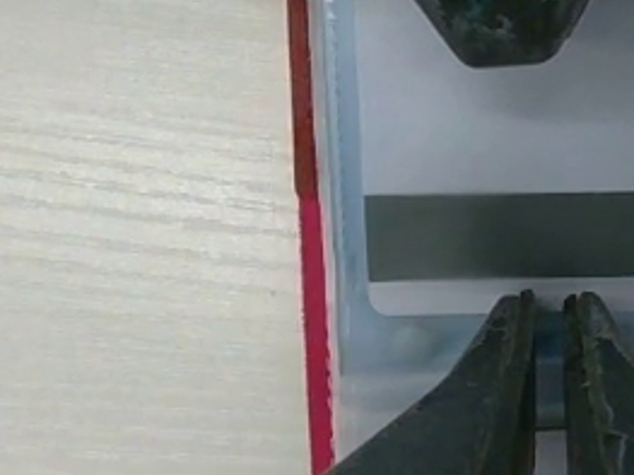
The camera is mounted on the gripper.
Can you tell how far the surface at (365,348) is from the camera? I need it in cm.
15.2
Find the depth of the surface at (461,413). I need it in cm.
9.8
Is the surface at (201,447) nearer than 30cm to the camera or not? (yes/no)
Yes
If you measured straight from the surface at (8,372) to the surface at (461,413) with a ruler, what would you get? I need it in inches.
3.6
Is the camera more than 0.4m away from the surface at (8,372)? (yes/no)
No
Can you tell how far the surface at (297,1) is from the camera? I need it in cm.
15.0
